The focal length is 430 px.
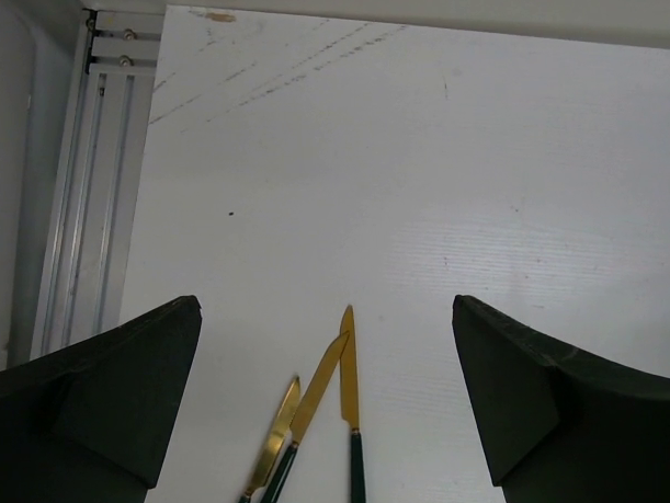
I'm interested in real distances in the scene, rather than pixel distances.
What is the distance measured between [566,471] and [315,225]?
0.351 m

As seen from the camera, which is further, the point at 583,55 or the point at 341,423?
the point at 583,55

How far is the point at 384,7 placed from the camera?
0.420 metres

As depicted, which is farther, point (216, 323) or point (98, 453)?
point (216, 323)

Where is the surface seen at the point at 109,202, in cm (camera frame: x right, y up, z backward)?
(-22.9, 5.0, -43.6)

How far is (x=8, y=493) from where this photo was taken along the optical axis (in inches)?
2.70

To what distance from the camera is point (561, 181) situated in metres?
0.416

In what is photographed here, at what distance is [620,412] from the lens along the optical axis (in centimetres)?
6.0

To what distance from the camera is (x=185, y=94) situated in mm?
433

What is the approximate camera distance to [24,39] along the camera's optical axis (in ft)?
1.587

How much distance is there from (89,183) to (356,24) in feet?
1.048

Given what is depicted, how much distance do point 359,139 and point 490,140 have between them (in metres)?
0.130

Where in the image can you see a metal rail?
(83, 197)

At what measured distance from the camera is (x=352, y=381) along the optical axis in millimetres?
396

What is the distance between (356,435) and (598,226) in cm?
30.5

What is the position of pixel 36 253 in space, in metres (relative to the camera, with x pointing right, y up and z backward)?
(-0.329, -0.003, -0.471)

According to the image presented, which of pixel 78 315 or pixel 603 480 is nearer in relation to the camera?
pixel 603 480

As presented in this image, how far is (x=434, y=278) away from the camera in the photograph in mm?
407
